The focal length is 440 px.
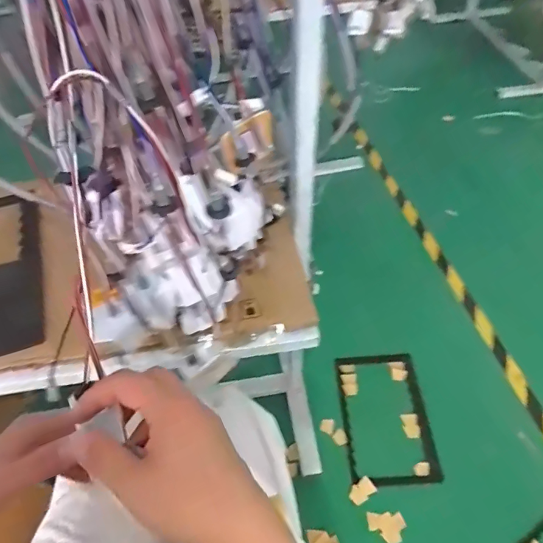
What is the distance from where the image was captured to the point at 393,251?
61.75 inches

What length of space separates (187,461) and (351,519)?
954mm

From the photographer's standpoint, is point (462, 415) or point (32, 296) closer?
point (32, 296)

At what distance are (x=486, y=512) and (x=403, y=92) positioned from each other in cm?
183.4

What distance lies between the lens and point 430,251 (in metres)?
1.543

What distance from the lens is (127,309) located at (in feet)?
1.649

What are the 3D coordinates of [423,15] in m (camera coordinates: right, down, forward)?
(0.551, -0.929, 1.611)

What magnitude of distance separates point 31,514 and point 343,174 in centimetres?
150.9

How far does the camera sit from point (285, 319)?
66.1 cm

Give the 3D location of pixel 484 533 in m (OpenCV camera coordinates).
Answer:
(0.481, 0.591, 1.002)

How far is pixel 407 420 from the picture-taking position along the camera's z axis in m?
1.154

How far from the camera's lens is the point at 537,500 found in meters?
1.003

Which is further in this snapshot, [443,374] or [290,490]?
[443,374]

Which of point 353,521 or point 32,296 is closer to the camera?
point 32,296

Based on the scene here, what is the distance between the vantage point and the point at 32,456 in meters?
0.312

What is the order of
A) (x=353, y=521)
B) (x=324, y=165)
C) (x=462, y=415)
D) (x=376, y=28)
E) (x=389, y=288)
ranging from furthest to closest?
1. (x=324, y=165)
2. (x=376, y=28)
3. (x=389, y=288)
4. (x=462, y=415)
5. (x=353, y=521)

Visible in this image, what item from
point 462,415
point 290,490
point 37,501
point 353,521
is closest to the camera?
point 290,490

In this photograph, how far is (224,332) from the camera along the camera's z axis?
640mm

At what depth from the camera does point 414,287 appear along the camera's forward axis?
56.32 inches

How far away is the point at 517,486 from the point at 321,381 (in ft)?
1.700

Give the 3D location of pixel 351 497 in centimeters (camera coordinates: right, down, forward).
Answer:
(19.2, 54.2, 106.7)

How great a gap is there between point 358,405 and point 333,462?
168 mm

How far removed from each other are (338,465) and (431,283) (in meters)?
0.644
